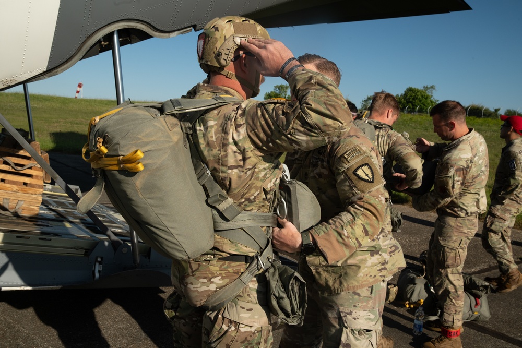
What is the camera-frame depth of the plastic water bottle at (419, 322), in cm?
382.8
